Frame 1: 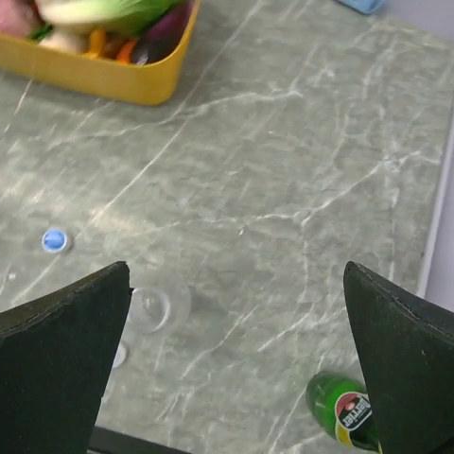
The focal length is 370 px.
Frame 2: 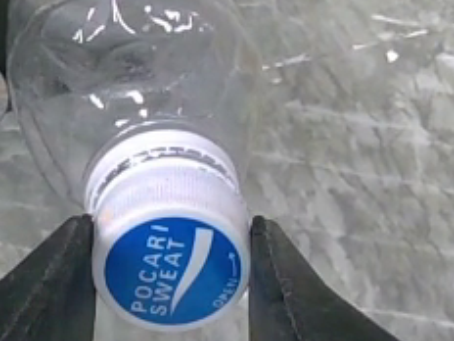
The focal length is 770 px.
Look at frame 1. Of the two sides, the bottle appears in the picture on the right.
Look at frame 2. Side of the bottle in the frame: left.
